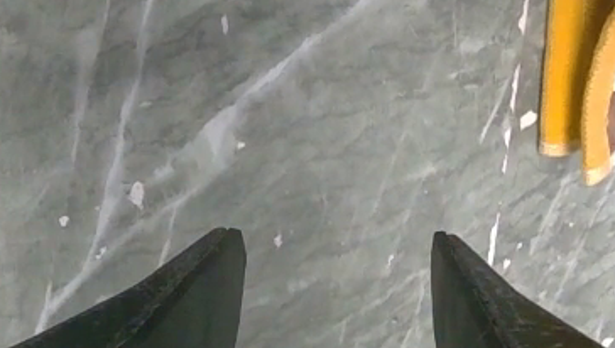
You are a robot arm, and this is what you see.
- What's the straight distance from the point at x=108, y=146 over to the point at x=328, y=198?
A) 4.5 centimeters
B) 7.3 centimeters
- B
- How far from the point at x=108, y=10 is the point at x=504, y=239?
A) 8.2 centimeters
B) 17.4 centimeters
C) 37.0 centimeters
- B
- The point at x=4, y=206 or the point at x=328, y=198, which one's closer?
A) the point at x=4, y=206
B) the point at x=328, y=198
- A
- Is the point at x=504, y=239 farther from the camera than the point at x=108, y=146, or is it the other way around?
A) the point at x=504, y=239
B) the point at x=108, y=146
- A
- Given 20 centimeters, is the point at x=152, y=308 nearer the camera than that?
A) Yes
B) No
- A
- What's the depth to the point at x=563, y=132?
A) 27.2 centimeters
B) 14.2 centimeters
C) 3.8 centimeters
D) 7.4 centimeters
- A
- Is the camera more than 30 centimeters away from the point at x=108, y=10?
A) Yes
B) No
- B
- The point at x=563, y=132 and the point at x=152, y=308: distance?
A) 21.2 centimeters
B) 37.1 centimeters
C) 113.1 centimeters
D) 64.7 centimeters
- A
